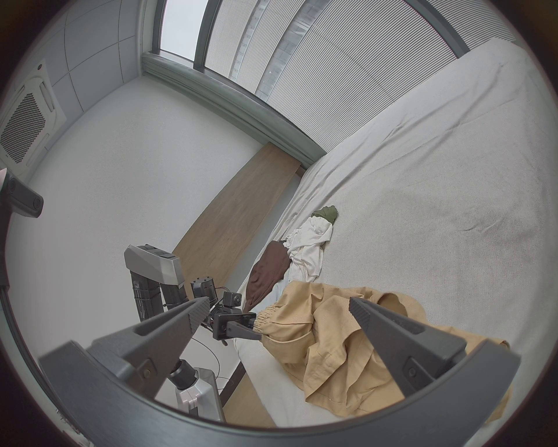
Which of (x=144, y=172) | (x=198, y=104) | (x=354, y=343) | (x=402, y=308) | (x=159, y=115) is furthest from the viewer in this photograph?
(x=198, y=104)

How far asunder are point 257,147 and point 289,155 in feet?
1.080

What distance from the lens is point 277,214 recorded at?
48.99 inches

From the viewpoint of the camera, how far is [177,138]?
3.434ft

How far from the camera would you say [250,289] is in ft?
2.000

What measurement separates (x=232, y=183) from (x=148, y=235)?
0.719 metres

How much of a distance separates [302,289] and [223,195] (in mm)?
960

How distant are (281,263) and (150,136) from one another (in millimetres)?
1483

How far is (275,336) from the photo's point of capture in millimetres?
229

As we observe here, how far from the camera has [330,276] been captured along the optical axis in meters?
0.368

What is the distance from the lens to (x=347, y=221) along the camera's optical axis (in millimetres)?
441

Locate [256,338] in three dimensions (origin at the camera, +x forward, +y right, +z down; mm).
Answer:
(217, -37, 193)

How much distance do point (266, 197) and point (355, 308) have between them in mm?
1148

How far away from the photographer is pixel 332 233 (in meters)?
0.476

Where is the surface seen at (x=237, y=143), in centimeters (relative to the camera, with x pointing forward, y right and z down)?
(130.5, -39.1, -76.3)

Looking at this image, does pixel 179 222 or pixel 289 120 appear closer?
pixel 179 222

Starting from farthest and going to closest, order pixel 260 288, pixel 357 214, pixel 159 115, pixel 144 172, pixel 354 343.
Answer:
pixel 159 115 → pixel 144 172 → pixel 260 288 → pixel 357 214 → pixel 354 343

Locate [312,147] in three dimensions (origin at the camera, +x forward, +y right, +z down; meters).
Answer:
(1.224, 0.301, -0.679)

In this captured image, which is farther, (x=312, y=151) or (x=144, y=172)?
(x=312, y=151)

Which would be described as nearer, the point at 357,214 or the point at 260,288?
the point at 357,214

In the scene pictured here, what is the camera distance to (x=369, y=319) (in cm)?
6.2

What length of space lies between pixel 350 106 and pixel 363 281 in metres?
1.203

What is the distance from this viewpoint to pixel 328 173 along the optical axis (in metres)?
0.814
